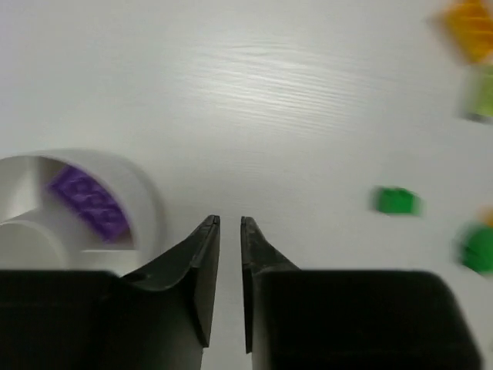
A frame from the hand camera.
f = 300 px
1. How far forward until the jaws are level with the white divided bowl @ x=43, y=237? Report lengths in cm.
About 2cm
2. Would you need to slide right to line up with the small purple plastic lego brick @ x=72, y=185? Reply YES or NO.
NO
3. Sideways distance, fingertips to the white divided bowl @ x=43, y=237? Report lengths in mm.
Left 130mm
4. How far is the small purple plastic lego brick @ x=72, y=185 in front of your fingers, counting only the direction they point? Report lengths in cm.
About 7cm
